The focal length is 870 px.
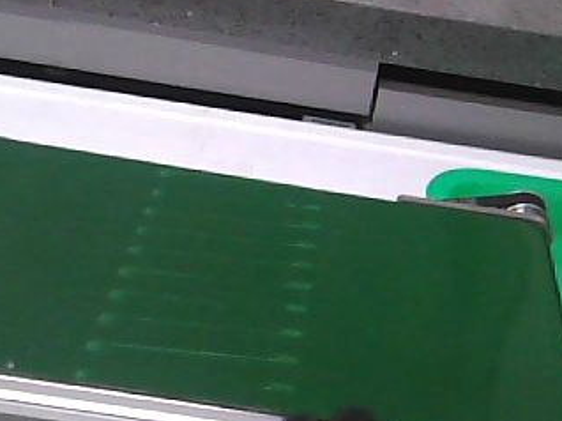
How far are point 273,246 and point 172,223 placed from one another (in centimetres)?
4.7

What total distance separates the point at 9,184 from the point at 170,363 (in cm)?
13.4

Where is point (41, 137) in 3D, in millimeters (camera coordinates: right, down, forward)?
(-155, -47, 579)

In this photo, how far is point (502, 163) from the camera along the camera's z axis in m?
0.613

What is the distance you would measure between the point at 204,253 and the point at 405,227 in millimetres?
99

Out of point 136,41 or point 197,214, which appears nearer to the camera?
point 197,214

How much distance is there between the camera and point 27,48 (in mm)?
625

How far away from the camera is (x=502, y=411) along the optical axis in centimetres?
32.6

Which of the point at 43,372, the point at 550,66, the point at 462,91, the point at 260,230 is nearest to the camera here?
the point at 43,372

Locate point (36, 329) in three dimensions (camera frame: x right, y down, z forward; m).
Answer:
(-0.094, 0.046, 0.338)

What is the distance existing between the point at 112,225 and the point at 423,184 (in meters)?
0.253

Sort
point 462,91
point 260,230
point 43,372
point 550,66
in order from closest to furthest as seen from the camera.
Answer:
point 43,372
point 260,230
point 550,66
point 462,91

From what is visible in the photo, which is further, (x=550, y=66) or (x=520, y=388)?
(x=550, y=66)

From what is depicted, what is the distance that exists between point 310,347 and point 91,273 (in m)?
0.098

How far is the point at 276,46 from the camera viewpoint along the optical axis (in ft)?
1.959

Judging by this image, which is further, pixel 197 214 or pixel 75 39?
pixel 75 39

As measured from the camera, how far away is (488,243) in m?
0.412

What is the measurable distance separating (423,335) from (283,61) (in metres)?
0.298

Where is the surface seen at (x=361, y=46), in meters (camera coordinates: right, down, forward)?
(0.054, -0.109, 0.585)

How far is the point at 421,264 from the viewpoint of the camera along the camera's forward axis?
0.395m

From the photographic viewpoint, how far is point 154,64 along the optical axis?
0.620 metres

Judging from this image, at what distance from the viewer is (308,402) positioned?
0.323 m

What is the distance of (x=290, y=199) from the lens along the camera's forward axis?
425mm
